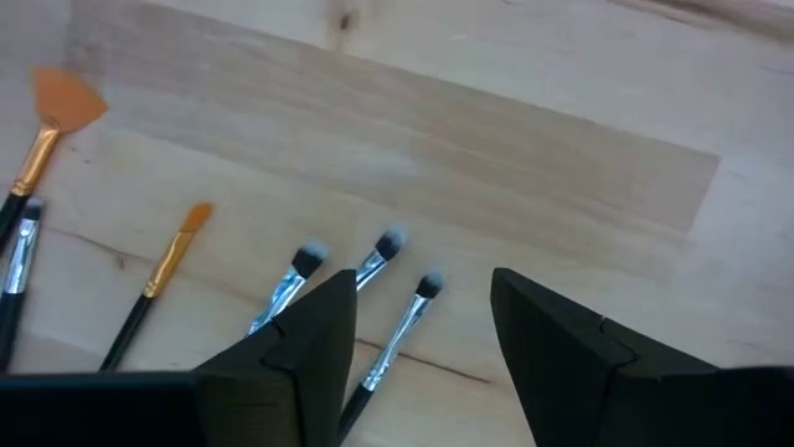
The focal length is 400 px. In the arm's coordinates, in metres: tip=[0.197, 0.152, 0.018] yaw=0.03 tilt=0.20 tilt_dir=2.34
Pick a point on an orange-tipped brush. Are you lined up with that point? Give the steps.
Orange-tipped brush: at (70, 104)
Where the gripper would land: (437, 256)
Offset right in the image ≈ -0.131 m
Offset up in the image ≈ 0.051 m
Image right, in the arm's axes = (cos(yaw), sin(yaw)) = (cos(0.03), sin(0.03)) = (1.000, 0.030)
Image up, in the arm's axes = (-sin(yaw), cos(yaw)) = (-0.030, 1.000)
Move = offset right * image right + offset up * image up = -0.131 * (1.000, 0.030) + 0.051 * (-0.030, 1.000) = (-0.133, 0.047) m
Goal = tip + move = (0.197, 0.152) + (-0.133, 0.047) = (0.064, 0.199) m
Length of the move = sqrt((-0.133)^2 + 0.047^2) = 0.141 m
Lined up (within 0.02 m)? 0.141 >= 0.02, so no
